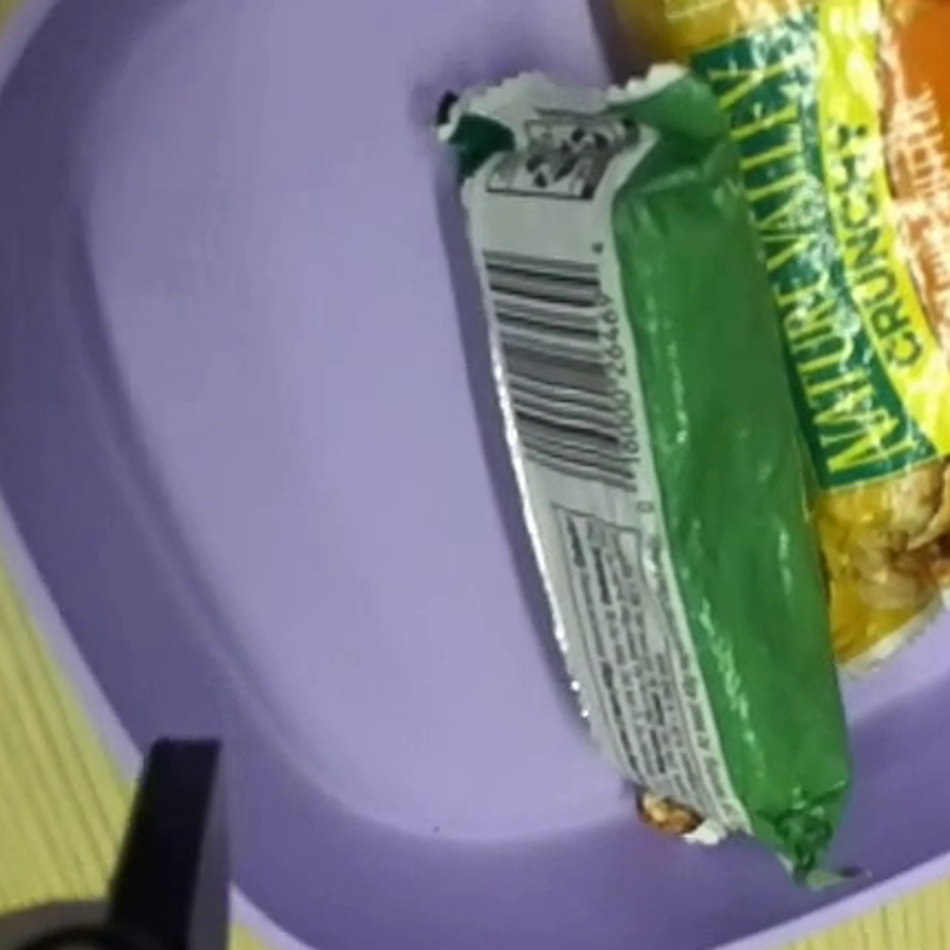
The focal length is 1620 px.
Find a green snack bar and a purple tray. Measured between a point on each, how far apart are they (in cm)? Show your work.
Green snack bar: at (602, 197), depth ≈ 20.9 cm
Purple tray: at (210, 374), depth ≈ 24.9 cm
Gap across the image ≈ 5.6 cm
Depth gap = 24.9 - 20.9 = 4.0 cm
Distance = √(gap across the image² + depth gap²) = √(5.6² + 4.0²) = 6.9 cm
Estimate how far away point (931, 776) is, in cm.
27.7
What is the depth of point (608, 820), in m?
0.288
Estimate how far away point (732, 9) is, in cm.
21.1
